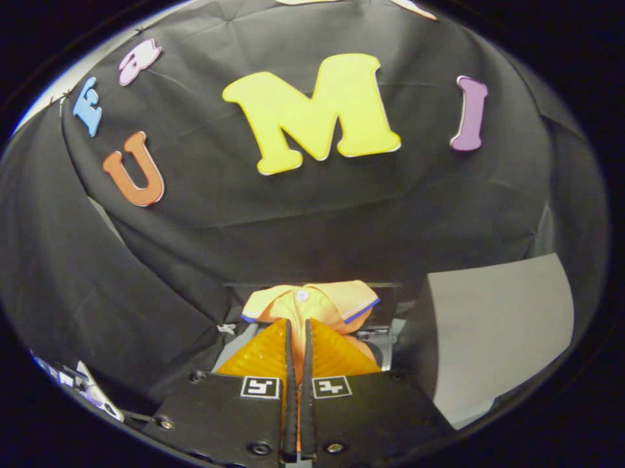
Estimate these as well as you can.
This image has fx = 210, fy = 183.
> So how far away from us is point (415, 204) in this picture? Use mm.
561 millimeters
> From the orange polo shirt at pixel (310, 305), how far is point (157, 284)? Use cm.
98.1 centimeters
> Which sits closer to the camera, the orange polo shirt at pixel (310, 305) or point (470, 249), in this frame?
the orange polo shirt at pixel (310, 305)
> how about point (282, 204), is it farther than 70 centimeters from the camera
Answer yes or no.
no
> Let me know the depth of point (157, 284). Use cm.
76.3 centimeters
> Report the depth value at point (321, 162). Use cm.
48.1 centimeters
